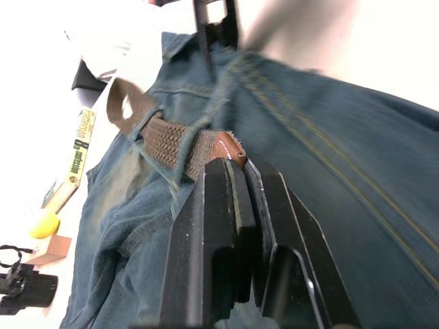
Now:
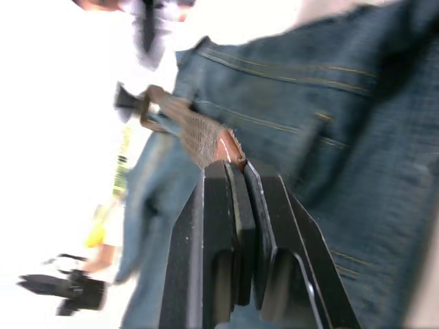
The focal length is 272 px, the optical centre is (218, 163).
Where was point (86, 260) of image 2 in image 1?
[32, 252]
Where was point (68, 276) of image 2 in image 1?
[10, 270]
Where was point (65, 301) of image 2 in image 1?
[6, 299]
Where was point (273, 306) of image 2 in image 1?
on the gripper
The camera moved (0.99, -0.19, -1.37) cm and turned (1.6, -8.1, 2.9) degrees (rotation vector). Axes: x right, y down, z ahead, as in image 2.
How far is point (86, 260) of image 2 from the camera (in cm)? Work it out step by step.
In image 1: (32, 252)
Lens distortion: small
Corrected for the turn = (32, 252) rotated by (-1.6, 8.1, -2.9) degrees = (87, 261)
Disparity in x = 87 − 86 = 1 px, too small to triangulate
Depth ≈ 57.0 cm
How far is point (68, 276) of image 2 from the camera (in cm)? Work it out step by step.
In image 1: (10, 270)
Lens distortion: small
Corrected for the turn = (10, 270) rotated by (-1.6, 8.1, -2.9) degrees = (69, 278)
Disparity in y = 278 − 276 = 2 px, too small to triangulate
Depth ≈ 43.3 cm
